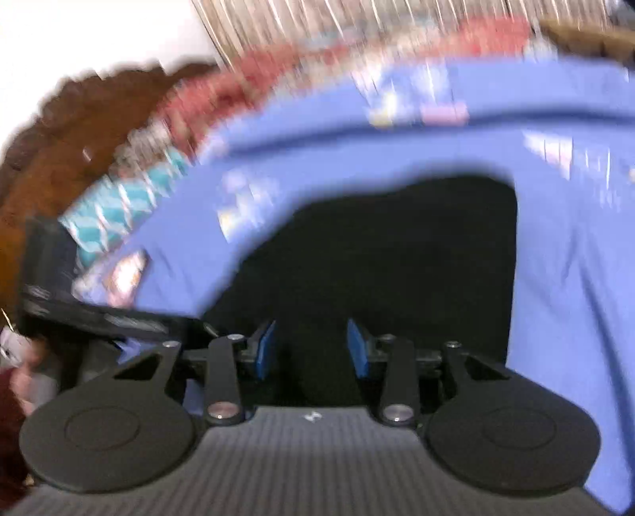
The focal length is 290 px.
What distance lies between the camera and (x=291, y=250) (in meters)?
0.208

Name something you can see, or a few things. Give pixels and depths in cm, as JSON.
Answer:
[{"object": "headboard", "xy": [72, 131], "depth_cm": 79.0}]

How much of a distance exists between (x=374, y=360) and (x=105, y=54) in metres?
1.539

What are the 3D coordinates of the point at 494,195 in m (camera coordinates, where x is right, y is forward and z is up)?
(0.153, 0.207, 0.046)

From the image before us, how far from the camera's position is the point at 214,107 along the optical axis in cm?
91.7

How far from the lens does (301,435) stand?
0.162 ft

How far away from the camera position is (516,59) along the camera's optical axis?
1.233 feet

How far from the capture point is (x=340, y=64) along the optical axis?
2.205 feet

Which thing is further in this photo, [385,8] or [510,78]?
[385,8]

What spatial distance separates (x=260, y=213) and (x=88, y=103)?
1044 mm

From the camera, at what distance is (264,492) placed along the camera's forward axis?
0.035 meters

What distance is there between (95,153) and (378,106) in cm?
105.2

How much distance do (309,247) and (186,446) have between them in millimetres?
168

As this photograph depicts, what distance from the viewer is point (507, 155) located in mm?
323

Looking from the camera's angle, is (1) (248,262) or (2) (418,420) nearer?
(2) (418,420)

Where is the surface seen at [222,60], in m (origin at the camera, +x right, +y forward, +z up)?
(-0.498, 1.383, 1.090)

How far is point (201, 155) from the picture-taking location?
0.854m

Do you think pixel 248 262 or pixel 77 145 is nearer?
pixel 248 262
